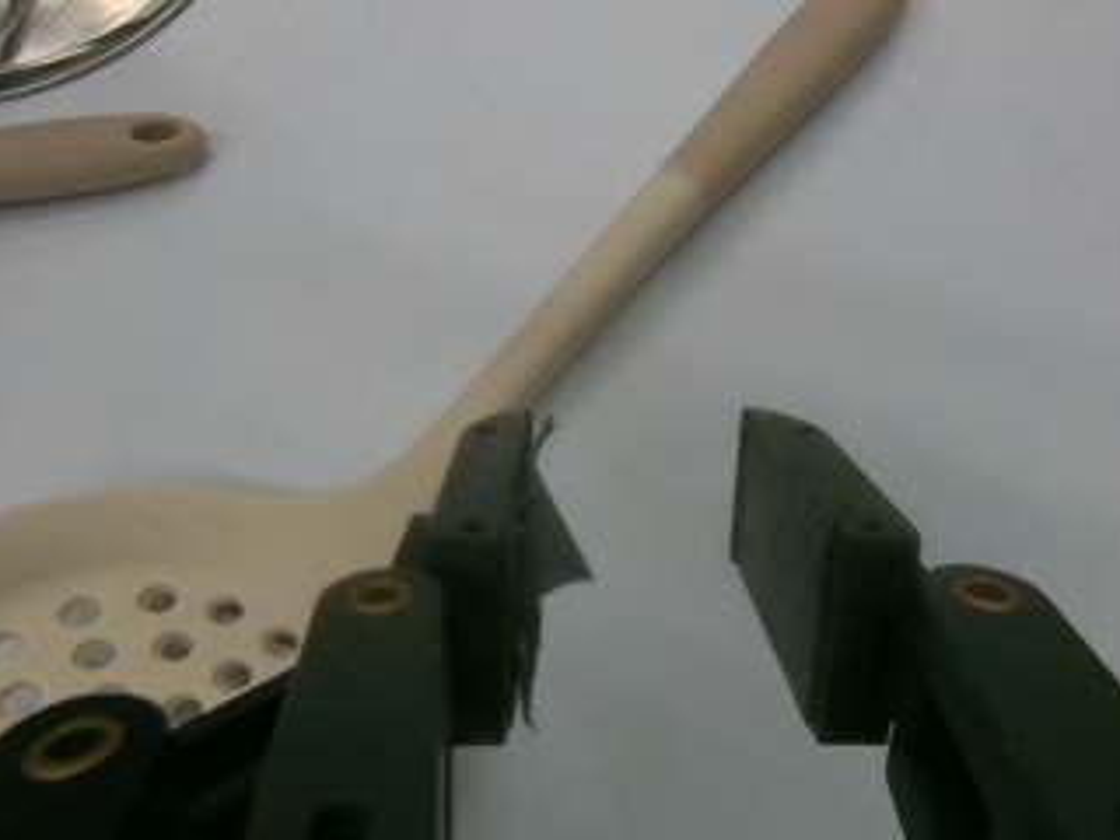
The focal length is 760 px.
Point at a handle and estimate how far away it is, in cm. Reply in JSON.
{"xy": [78, 155], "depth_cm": 21.1}
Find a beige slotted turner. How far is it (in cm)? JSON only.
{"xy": [127, 589], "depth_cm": 16.0}
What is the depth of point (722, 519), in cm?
17.2
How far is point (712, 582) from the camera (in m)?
0.166
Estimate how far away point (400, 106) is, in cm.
22.6
